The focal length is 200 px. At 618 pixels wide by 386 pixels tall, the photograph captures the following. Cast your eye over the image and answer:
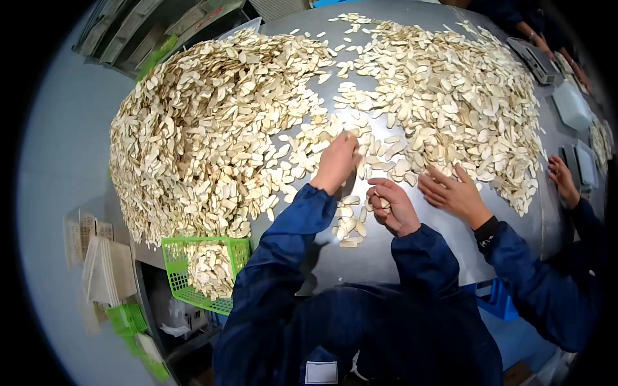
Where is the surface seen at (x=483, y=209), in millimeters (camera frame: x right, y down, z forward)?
(344, 11, 311)

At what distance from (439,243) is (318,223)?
247 mm

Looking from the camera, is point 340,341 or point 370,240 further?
point 370,240

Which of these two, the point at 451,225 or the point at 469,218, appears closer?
the point at 469,218

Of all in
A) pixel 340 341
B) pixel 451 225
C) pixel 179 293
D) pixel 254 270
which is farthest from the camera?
pixel 179 293

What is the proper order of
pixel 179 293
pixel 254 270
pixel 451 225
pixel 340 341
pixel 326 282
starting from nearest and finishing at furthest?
pixel 340 341
pixel 254 270
pixel 451 225
pixel 326 282
pixel 179 293

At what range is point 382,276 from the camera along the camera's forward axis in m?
0.428

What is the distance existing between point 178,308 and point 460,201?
5.703ft

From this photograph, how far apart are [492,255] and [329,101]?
21.46 inches

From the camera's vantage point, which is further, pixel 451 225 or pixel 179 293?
pixel 179 293

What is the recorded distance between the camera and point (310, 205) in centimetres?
35.2

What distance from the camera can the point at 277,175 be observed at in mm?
495

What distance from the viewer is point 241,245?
0.483 metres

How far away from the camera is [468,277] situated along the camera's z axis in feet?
1.175

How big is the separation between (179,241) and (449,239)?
815mm

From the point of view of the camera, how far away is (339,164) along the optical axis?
1.253ft

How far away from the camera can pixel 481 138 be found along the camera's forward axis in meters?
0.330

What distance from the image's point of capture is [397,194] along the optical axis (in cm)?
37.6

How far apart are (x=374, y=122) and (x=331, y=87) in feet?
0.536

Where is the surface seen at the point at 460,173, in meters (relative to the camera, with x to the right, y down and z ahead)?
(0.286, -0.063, 0.326)

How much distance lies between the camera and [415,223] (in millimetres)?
357

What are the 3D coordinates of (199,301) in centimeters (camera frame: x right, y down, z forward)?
(-37.3, 30.1, 47.9)

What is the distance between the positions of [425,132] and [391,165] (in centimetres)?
11.8
